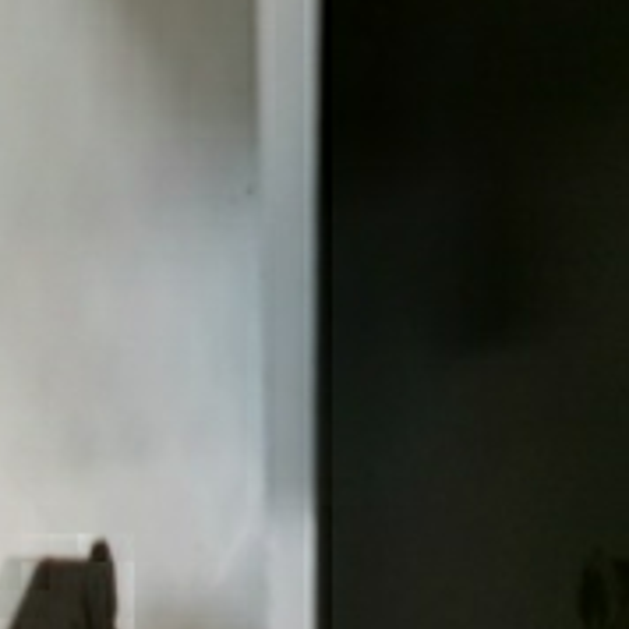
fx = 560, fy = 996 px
> Guess how far the black table at x=492, y=266 is from the lens. (Unit: cm)
roughly 10.0 cm
> distance from camera to the spot at pixel x=79, y=40, in cm?
roughly 8.1 cm
> Could you estimate how far the spot at pixel x=61, y=245 is from the camera, in cm?
roughly 8.7 cm
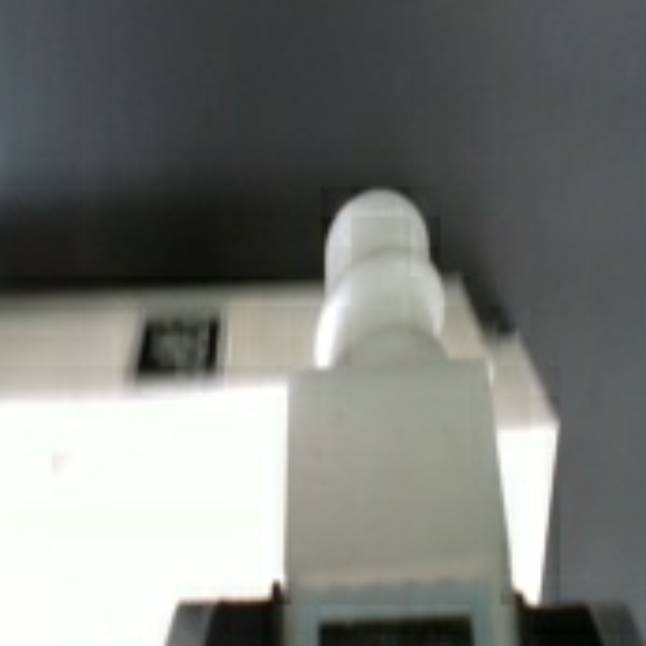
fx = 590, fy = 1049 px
> Guess how far the spot at pixel x=293, y=300 is from the lens. (Unit: cm)
roughly 16.9 cm
> distance from camera to the spot at pixel x=278, y=479, in cm?
roughly 19.5 cm
> Could you estimate how far the spot at pixel x=20, y=203 is from the camera, in cm?
roughly 16.3 cm
